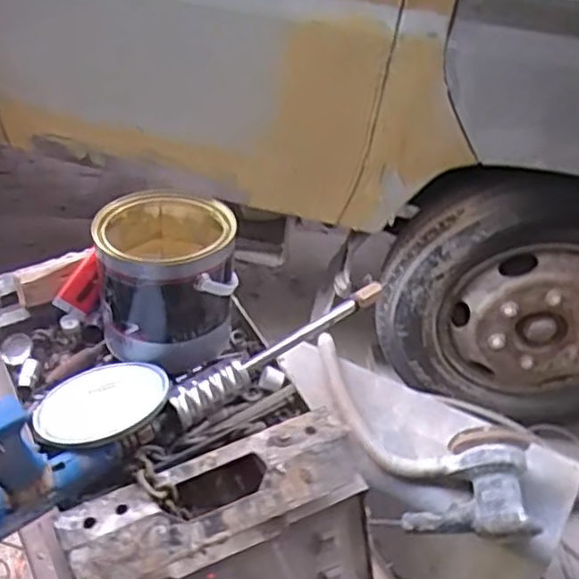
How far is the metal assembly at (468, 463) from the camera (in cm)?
121.8
